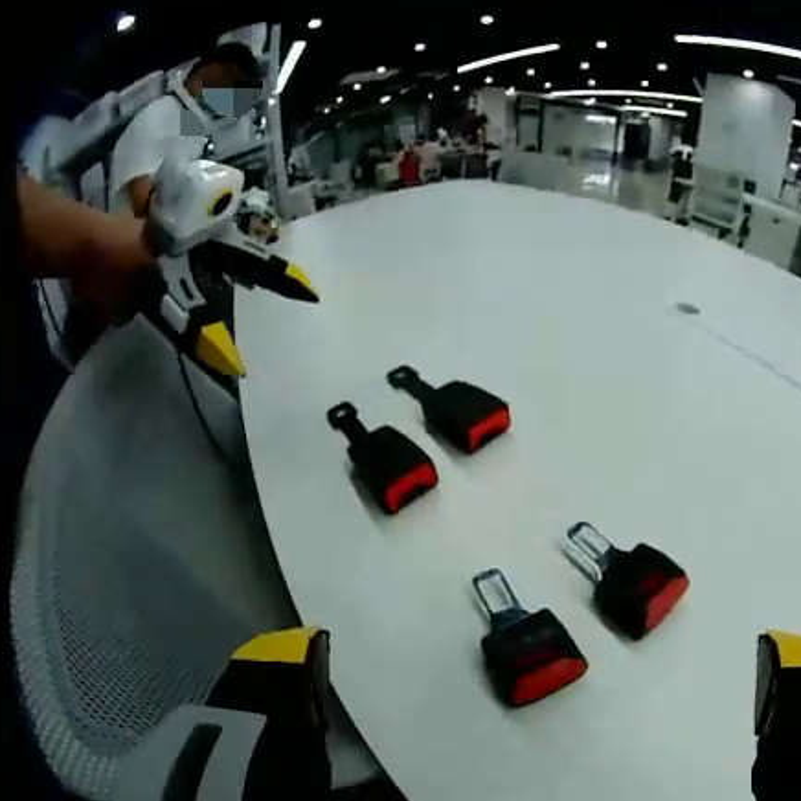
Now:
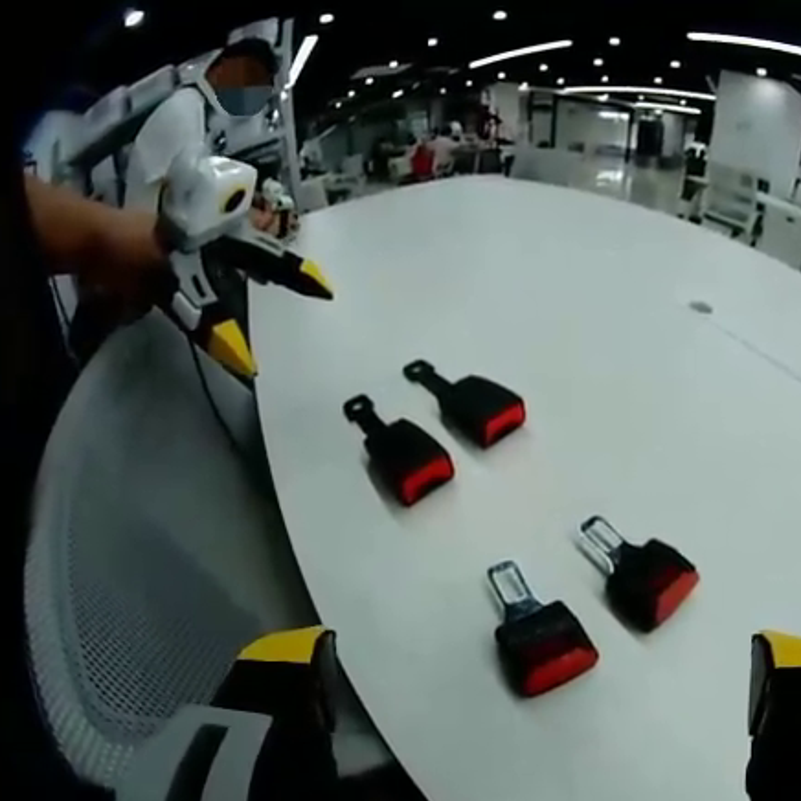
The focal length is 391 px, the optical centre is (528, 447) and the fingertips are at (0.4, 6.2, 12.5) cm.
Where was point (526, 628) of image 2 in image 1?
[513, 637]
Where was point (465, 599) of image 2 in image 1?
[451, 608]
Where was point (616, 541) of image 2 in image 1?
[604, 546]
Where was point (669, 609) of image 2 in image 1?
[659, 615]
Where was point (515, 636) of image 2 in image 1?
[502, 645]
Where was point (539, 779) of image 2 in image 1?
[528, 787]
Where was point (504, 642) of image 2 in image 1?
[490, 651]
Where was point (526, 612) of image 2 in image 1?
[512, 621]
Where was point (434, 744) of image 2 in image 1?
[422, 755]
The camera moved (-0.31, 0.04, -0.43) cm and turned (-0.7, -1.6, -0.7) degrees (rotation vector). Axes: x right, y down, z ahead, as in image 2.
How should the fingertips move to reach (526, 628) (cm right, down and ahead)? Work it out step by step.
Match in image 1: (513, 637)
Lens distortion: too large to triangulate
Estimated depth: about 20.8 cm
Right of the camera: about -0.1 cm
Down from the camera: about 10.4 cm
From the fingertips = (right, down, depth) - fingertips = (-0.1, 10.4, 20.8) - (0.4, 6.2, 12.5) = (-0.5, 4.2, 8.3) cm
Between the fingers? no
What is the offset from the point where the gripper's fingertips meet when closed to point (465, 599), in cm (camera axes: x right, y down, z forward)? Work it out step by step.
Match in image 1: (451, 608)
Lens distortion: small
Without the rotation = (451, 608) rotated by (0.7, 1.6, 0.7) degrees = (461, 601)
Parallax in x = 461 - 465 = -4 px, too small to triangulate
Estimated depth: about 24.3 cm
Right of the camera: about -4.2 cm
Down from the camera: about 10.1 cm
From the fingertips = (right, down, depth) - fingertips = (-4.2, 10.1, 24.3) - (0.4, 6.2, 12.5) = (-4.6, 3.9, 11.8) cm
Between the fingers? no
